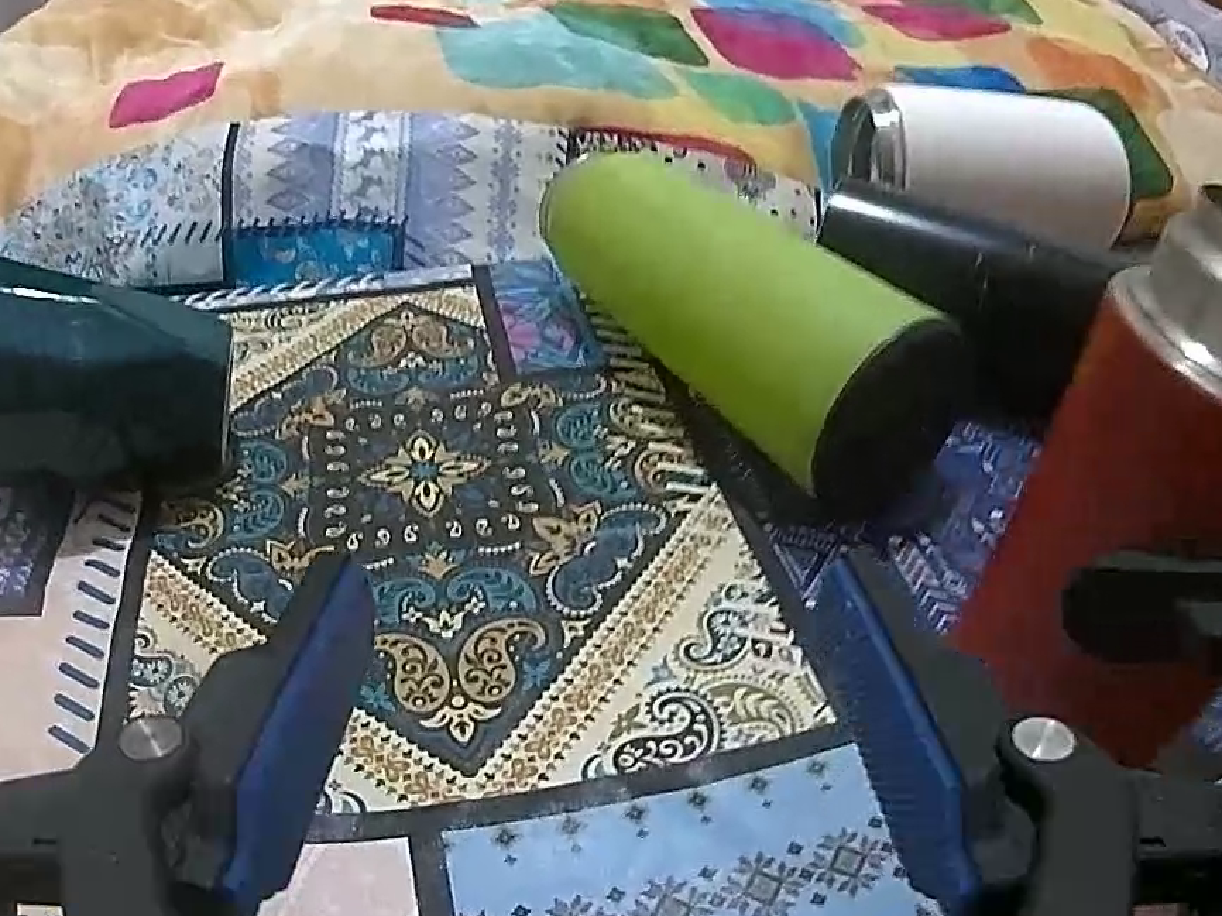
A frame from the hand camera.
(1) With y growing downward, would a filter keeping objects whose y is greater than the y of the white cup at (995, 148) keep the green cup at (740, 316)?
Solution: yes
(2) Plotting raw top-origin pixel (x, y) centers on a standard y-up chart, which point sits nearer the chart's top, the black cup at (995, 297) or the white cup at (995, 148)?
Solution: the black cup
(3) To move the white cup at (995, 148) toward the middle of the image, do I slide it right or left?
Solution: left
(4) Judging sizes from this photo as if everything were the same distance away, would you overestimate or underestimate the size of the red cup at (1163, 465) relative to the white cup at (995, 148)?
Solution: overestimate
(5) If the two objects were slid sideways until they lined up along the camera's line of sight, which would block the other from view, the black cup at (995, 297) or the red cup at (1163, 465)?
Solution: the red cup
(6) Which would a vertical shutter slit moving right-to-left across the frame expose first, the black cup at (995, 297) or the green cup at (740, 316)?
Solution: the black cup
